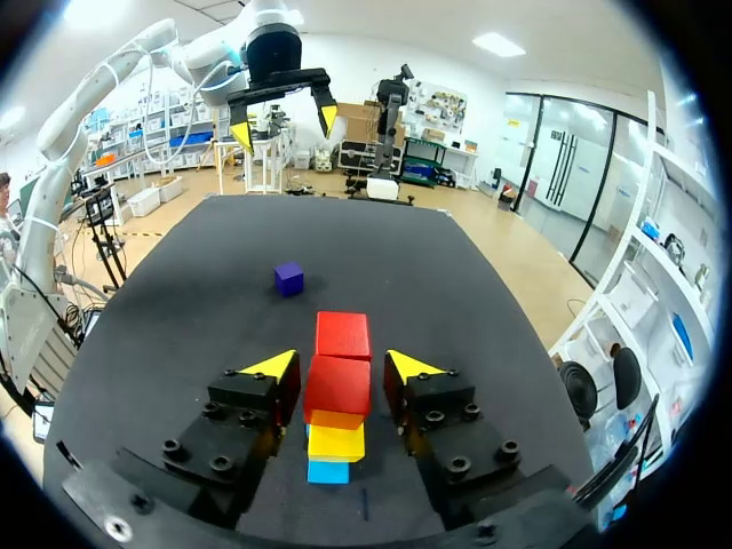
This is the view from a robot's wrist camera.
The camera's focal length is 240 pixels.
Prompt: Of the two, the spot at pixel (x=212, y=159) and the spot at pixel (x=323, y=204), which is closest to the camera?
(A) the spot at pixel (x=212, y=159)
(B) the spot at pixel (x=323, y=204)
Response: (B) the spot at pixel (x=323, y=204)

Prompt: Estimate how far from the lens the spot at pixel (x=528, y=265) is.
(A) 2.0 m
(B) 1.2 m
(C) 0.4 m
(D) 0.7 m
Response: (A) 2.0 m

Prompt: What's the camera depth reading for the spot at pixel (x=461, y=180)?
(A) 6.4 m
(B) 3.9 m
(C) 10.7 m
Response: (B) 3.9 m

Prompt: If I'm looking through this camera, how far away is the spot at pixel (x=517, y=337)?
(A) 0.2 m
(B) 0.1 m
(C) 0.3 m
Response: (C) 0.3 m

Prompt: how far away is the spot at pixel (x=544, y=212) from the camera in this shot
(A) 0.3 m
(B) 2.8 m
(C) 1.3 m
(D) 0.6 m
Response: (B) 2.8 m

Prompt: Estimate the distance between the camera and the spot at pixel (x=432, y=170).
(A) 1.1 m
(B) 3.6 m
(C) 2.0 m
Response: (B) 3.6 m

